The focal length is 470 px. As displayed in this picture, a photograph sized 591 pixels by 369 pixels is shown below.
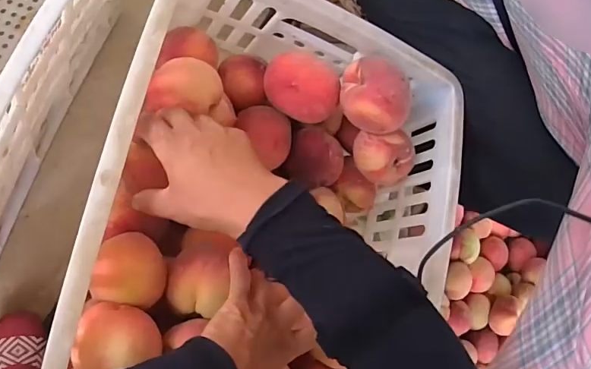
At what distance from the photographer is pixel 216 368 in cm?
29.1

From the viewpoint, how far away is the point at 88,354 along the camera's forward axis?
321mm

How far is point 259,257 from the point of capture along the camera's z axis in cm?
30.3

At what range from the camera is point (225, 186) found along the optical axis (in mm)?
317

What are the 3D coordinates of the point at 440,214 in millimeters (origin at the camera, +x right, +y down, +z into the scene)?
(160, 26, 492)

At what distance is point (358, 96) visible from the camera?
1.564 ft

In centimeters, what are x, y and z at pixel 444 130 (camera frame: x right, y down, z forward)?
(17.6, -6.6, 52.2)

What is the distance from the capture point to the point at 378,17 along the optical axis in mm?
562

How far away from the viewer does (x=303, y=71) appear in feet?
1.60

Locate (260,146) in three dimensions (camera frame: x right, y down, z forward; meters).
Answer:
(-0.037, -0.041, 0.512)

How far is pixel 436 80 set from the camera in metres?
0.54

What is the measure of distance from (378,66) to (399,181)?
0.15 m

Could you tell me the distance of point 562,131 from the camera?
447mm
